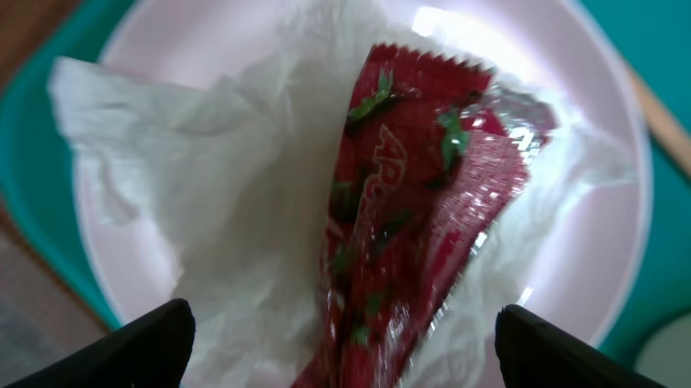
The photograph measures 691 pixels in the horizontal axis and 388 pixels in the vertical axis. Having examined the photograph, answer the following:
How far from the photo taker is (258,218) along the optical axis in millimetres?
131

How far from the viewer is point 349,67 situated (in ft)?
0.381

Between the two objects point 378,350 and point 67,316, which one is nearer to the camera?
point 378,350

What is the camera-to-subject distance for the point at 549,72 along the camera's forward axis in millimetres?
113

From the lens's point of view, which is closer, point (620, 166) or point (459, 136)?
point (459, 136)

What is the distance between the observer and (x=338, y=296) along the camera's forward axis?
103 mm

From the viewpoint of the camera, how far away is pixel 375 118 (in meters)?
0.091

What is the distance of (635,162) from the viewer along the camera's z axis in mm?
119

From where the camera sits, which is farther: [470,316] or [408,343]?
[470,316]

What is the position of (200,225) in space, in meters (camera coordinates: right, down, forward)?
(-0.056, 0.012, 0.134)

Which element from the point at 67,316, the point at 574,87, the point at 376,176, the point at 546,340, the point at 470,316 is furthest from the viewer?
the point at 67,316

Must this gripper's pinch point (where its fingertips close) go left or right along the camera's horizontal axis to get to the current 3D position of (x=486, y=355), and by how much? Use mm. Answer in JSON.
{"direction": "right", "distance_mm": 55}

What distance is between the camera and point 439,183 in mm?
92

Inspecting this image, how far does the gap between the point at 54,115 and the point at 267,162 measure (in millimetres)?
87

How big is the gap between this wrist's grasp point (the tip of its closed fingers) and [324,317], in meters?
0.013

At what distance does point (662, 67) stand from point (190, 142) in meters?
0.164

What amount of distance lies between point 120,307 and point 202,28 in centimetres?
11.3

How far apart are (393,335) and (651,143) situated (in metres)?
0.113

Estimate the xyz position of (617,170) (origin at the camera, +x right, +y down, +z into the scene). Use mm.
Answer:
(93, -8, 120)

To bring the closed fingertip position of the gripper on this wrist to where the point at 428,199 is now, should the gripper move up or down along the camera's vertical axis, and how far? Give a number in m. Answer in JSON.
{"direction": "up", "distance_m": 0.032}

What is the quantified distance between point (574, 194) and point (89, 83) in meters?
0.172

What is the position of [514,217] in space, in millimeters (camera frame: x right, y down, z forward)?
(60, 8, 124)

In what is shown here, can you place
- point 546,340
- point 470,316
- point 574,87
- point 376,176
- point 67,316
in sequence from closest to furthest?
point 546,340 < point 376,176 < point 574,87 < point 470,316 < point 67,316

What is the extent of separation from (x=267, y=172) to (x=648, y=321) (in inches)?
6.45

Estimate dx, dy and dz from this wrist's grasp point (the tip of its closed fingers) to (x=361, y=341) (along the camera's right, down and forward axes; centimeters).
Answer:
(0.5, 0.9, 0.8)

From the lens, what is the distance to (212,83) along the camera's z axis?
4.86 inches

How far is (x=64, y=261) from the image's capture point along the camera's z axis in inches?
5.54
